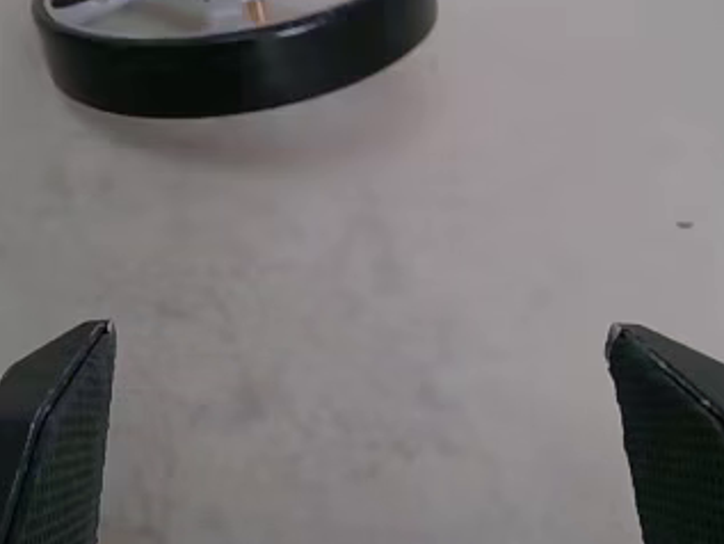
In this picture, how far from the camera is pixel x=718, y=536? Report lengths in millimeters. 83mm
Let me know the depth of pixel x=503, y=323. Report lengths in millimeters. 168mm
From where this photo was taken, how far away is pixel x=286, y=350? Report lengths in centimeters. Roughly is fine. 16cm
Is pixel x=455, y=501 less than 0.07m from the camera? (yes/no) no
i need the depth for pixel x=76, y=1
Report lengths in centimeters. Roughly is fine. 21cm
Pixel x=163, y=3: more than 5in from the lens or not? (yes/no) yes
